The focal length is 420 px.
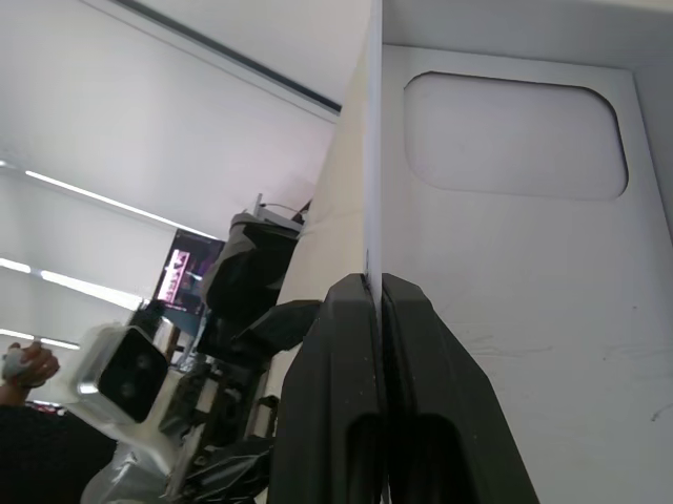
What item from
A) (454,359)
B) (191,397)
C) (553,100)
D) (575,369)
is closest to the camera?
(454,359)

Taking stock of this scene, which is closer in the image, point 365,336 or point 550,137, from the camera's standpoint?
point 365,336

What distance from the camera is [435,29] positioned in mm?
148

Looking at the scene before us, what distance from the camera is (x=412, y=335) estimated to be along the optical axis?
2.71 inches

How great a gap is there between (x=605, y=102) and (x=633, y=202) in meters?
0.043

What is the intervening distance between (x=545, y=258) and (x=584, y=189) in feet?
0.111

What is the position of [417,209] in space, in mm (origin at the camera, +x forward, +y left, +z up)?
(135, -28, 14)

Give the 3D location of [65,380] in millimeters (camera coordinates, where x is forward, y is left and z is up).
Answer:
(202, 131, -64)

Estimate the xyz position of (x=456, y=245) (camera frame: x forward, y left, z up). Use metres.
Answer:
(0.131, -0.040, 0.002)

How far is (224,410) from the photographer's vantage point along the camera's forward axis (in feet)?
0.752

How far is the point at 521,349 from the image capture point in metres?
0.119

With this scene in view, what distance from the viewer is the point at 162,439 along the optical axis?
22.3 centimetres

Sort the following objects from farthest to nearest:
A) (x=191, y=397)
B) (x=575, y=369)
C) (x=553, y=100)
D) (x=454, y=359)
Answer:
(x=191, y=397) → (x=553, y=100) → (x=575, y=369) → (x=454, y=359)

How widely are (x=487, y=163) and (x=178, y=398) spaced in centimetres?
19.4

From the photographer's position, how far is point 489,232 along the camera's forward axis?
0.134 meters

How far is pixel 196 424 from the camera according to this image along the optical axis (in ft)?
0.728

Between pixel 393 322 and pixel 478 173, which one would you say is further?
pixel 478 173

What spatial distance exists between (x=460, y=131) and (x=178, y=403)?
19.5 centimetres

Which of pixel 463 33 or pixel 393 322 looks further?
pixel 463 33

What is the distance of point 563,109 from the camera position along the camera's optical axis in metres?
0.155

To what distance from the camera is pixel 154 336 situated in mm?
228

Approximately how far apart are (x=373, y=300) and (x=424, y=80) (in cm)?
10.9

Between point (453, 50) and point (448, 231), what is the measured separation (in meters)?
0.075
